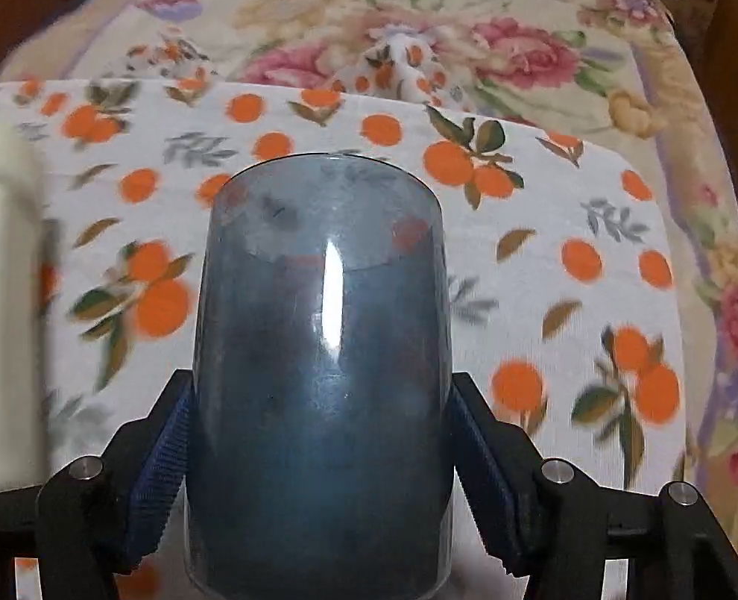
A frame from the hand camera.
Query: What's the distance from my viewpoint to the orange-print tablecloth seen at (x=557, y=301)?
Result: 177 mm
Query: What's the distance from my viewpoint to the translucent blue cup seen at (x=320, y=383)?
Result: 88 mm
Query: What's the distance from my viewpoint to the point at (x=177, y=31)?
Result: 649 mm
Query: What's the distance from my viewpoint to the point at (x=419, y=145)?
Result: 209 mm
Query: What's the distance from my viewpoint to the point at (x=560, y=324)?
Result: 173 mm
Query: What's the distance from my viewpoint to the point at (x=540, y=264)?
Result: 184 mm
